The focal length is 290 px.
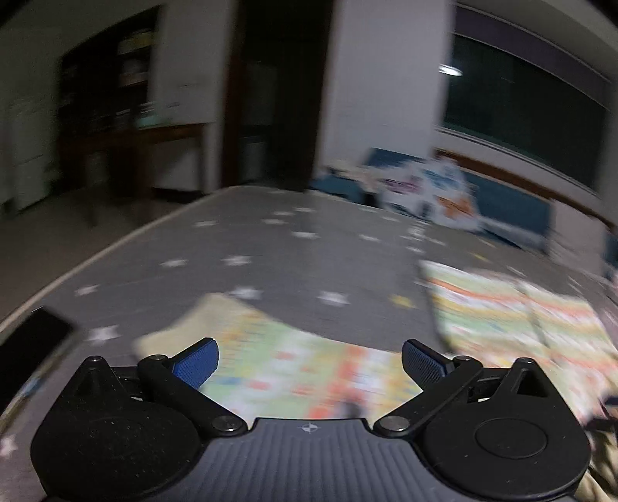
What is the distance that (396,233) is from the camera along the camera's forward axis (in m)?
0.467

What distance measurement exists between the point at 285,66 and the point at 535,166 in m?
3.199

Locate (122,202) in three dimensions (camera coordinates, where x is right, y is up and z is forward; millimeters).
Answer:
(-1857, 676, 2324)

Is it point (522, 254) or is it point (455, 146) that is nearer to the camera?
point (522, 254)

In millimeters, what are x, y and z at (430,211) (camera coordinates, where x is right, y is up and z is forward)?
(635, 320, 1400)

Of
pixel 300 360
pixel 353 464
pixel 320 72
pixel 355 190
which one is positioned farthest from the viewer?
pixel 320 72

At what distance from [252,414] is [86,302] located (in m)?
0.204

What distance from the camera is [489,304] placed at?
0.999 ft

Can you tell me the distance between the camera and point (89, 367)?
7.4cm

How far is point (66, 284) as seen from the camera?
23.1 cm

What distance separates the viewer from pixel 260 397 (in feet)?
0.544

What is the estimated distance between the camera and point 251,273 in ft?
0.989

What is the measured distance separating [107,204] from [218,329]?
115.57 inches

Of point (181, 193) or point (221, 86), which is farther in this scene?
point (181, 193)

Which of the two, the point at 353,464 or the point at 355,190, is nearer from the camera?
the point at 353,464

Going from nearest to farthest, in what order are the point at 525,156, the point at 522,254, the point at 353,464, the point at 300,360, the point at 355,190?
the point at 353,464 → the point at 300,360 → the point at 522,254 → the point at 355,190 → the point at 525,156

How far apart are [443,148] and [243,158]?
2063mm

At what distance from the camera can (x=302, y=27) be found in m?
2.360

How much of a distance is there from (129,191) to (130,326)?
10.000 feet

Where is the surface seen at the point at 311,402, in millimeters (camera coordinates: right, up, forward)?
(1, -83, 168)

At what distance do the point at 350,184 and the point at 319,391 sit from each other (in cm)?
125.9

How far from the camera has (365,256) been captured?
1.225ft

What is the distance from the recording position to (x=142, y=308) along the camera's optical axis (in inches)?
8.93
